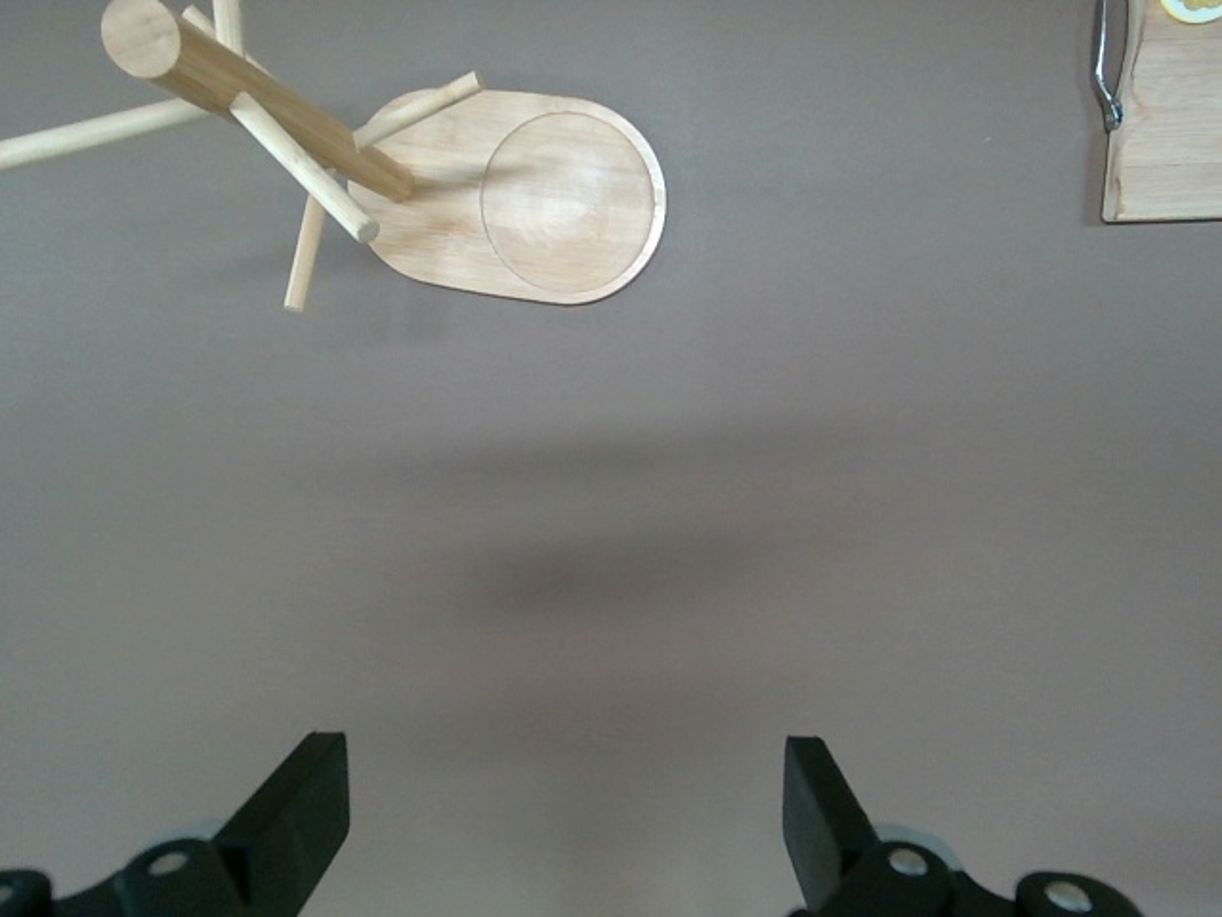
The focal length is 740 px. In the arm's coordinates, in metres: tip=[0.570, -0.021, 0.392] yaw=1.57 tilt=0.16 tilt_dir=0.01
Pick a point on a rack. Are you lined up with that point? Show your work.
Rack: pixel (543, 201)
Where the gripper would land: (600, 422)
Gap right in the image ~ -0.036 m
Gap up in the image ~ 0.153 m
Image right, in the arm's axes = (cos(yaw), sin(yaw)) = (cos(1.57), sin(1.57)) = (0.001, 1.000)
Image up, in the arm's axes = (-sin(yaw), cos(yaw)) = (-1.000, 0.001)
Move = gap right * image right + gap up * image up = -0.036 * (0.001, 1.000) + 0.153 * (-1.000, 0.001) = (-0.153, -0.036) m
Goal = tip + move = (0.570, -0.021) + (-0.153, -0.036) = (0.417, -0.057) m
Length of the move = sqrt((-0.153)**2 + (-0.036)**2) = 0.157 m
Lined up (within 0.02 m)? 0.157 >= 0.02, so no
